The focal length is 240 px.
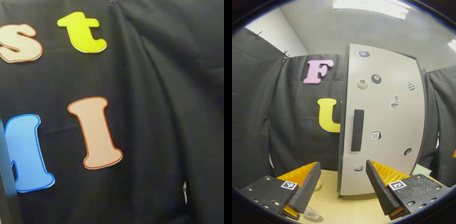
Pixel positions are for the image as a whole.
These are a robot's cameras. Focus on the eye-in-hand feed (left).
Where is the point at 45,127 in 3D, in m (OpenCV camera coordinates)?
(-0.245, 0.064, 0.825)

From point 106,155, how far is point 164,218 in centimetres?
39.1

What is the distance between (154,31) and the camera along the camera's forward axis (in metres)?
0.97

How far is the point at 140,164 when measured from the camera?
3.013 feet

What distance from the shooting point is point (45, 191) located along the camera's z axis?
0.76m

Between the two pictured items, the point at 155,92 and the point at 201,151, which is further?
the point at 155,92

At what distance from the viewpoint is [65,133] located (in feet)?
2.81

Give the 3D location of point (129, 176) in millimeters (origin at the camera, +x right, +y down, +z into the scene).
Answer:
(81, 292, 921)

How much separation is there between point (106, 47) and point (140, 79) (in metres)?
0.23

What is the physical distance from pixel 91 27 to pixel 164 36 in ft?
1.18

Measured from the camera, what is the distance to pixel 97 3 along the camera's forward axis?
1159 mm

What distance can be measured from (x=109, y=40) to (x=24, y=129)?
0.65 meters

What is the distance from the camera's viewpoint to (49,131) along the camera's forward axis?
82.7cm

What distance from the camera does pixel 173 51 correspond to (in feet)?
2.98

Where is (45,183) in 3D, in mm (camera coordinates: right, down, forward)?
(-227, 286, 741)

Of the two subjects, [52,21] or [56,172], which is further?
[52,21]

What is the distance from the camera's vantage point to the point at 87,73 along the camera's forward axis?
0.98 metres

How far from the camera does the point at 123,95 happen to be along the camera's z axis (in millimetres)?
1003

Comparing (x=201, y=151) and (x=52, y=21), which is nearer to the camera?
(x=201, y=151)

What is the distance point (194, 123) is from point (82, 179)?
494 millimetres

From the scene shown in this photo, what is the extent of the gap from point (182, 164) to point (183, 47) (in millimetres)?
503
